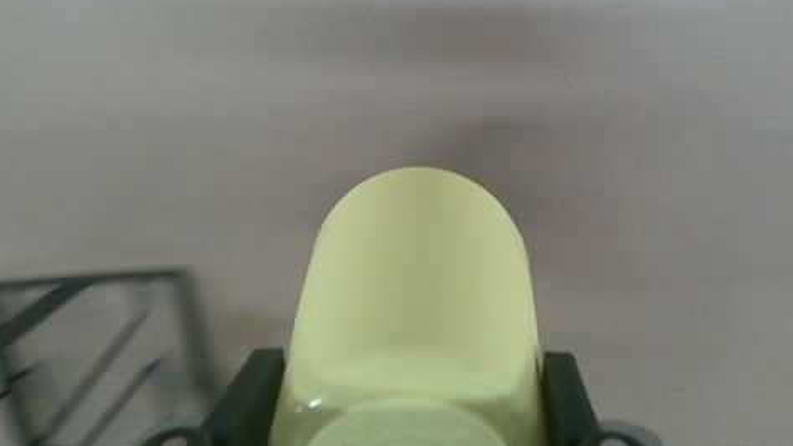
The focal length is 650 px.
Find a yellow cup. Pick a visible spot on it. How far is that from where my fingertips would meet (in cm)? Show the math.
Where the fingertips would meet: pixel (417, 382), depth ≈ 16.4 cm
Yellow cup: pixel (409, 438), depth ≈ 12.3 cm
Forward = object depth − fingertip depth = 12.3 − 16.4 = -4.1 cm
Right of the fingertips ≈ 0.1 cm
Down from the fingertips ≈ -0.4 cm
Distance = √(forward² + right² + down²) = √((-4.1)² + 0.1² + (-0.4)²) = 4.1 cm
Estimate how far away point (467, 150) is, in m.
0.339
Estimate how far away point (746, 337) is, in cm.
35.6
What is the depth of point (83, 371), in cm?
39.0
